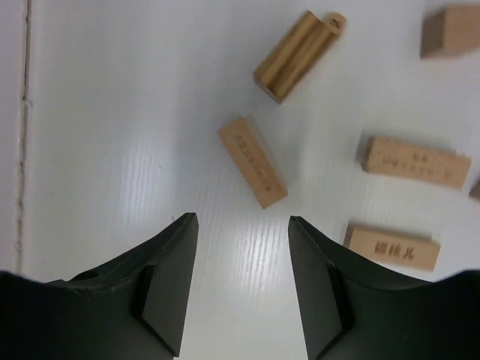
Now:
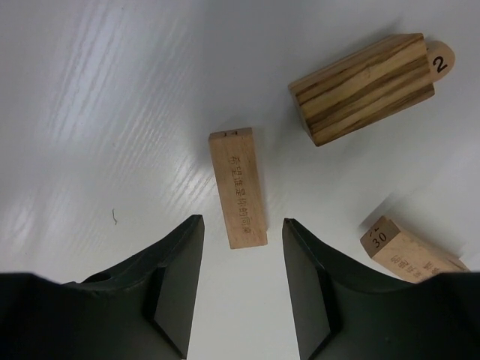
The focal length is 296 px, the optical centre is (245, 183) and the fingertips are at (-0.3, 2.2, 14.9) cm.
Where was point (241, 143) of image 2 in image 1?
[239, 125]
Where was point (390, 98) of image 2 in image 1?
[311, 51]
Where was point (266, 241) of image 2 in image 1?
[286, 192]
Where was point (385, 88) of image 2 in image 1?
[304, 47]
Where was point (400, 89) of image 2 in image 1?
[314, 43]
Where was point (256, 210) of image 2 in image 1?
[268, 169]
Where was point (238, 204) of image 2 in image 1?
[254, 169]
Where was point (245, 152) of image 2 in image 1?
[242, 130]
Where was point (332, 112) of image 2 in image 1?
[281, 74]
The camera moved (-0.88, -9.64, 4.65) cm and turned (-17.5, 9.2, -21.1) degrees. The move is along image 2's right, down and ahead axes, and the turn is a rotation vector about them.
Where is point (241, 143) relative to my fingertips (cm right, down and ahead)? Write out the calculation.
Match in image 1: (239, 125)
Lens distortion: small
With the camera's turn undone = (239, 125) rotated by (17.5, -9.2, 21.1) degrees = (230, 15)
Shift in y = 15 − 143 = -128 px
Pixels from centre = 15 − 183 = -168 px
Depth = (focal length × move down − pixels from centre × move ahead) / shift = (296 × (-9.64) − (-168) × 4.65) / (-128) = (-2853.44 − (-781.2)) / (-128) = -2072.24 / (-128) = 16.2 cm
Right of the camera = (x − centre x) × depth / focal length = (241 − 245) × 16.2 / 296 = -0.2 cm
Down from the camera = (y − centre y) × depth / focal length = (143 − 183) × 16.2 / 296 = -2.2 cm
From the fingertips = (right, down, depth) − fingertips = (-0.2, -2.2, 16.2) − (-0.3, 2.2, 14.9) = (0.1, -4.4, 1.3) cm
Is that point where the fingertips would close? no
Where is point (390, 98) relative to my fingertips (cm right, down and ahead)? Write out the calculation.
Match in image 1: (311, 51)
Lens distortion: small
With the camera's turn undone = (311, 51) rotated by (17.5, -9.2, 21.1) degrees = (338, -36)
Shift in y = -36 − 98 = -134 px
Pixels from centre = -36 − 183 = -219 px
Depth = (focal length × move down − pixels from centre × move ahead) / shift = (296 × (-9.64) − (-219) × 4.65) / (-134) = (-2853.44 − (-1018.35)) / (-134) = -1835.09 / (-134) = 13.7 cm
Right of the camera = (x − centre x) × depth / focal length = (390 − 245) × 13.7 / 296 = 6.7 cm
Down from the camera = (y − centre y) × depth / focal length = (98 − 183) × 13.7 / 296 = -3.9 cm
From the fingertips = (right, down, depth) − fingertips = (6.7, -3.9, 13.7) − (-0.3, 2.2, 14.9) = (7.0, -6.1, -1.2) cm
Is that point where the fingertips would close? no
